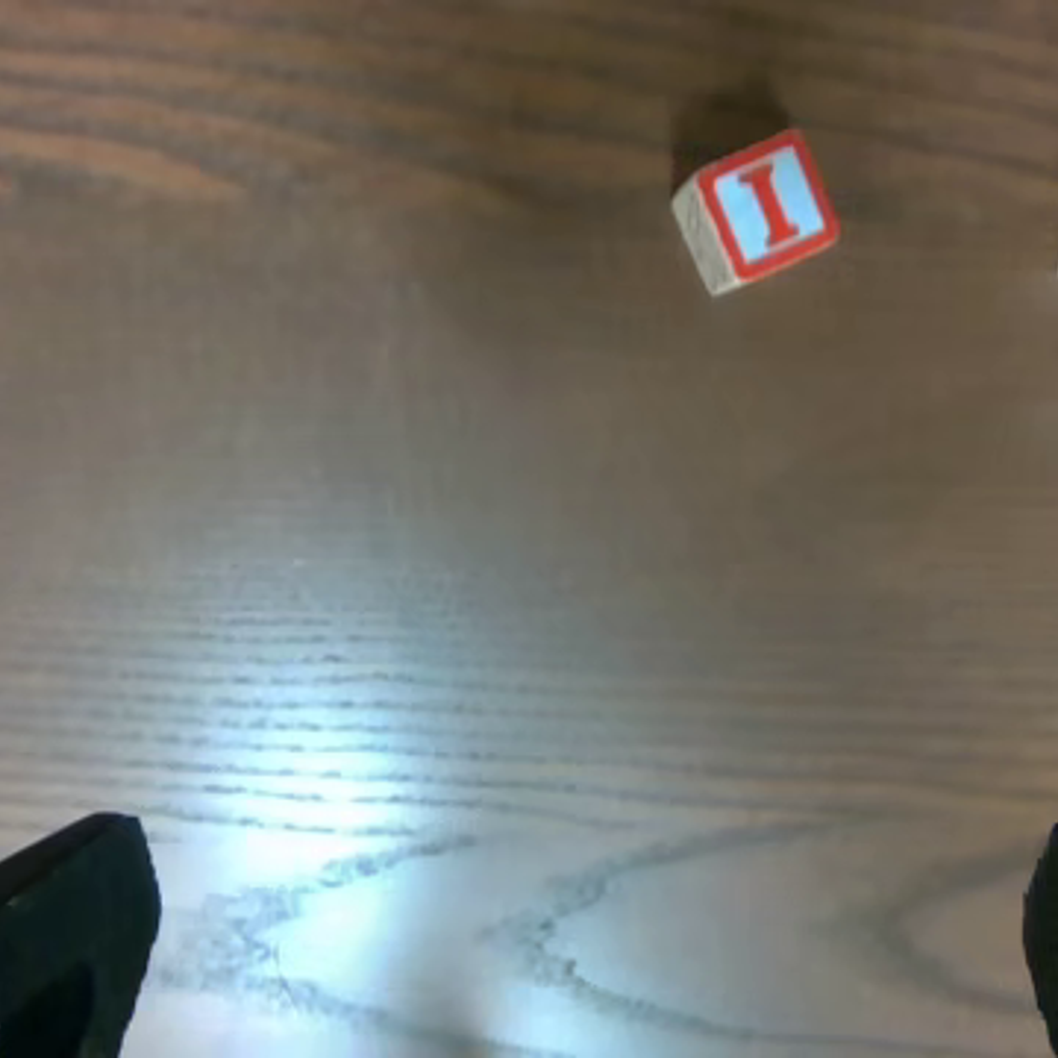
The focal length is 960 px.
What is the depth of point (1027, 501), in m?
0.288
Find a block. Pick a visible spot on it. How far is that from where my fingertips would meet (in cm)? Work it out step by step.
Where the fingertips would meet: at (574, 868), depth: about 9.5 cm
Block: at (756, 216), depth: about 23.8 cm
Forward = object depth - fingertip depth = 23.8 - 9.5 = 14.3 cm
Right of the fingertips: about 4.4 cm
Down from the fingertips: about -11.2 cm
Distance = sqrt(forward^2 + right^2 + down^2) = sqrt(14.3^2 + 4.4^2 + (-11.2)^2) = 18.7 cm
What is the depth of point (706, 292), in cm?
27.0
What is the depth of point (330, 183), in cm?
25.6
